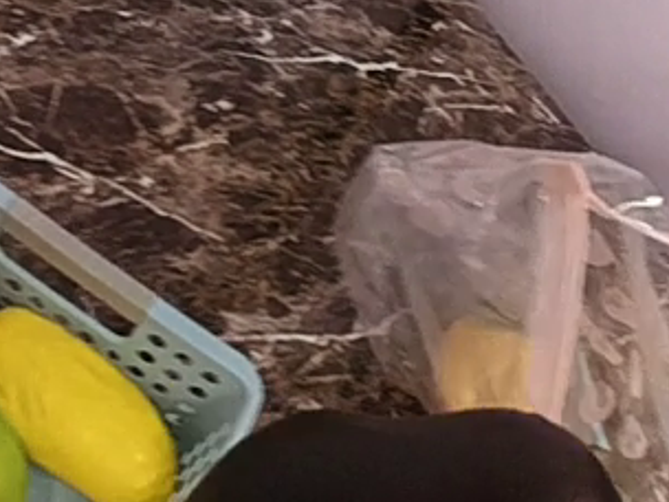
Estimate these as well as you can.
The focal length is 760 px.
depth to the spot at <320, 379> (inches) = 18.1
depth to the spot at <527, 139> (inches) = 29.7
depth to the spot at <185, 58> (inches) = 22.2
depth to the spot at <7, 97> (inches) = 17.9
depth to the spot at <190, 404> (inches) = 14.2
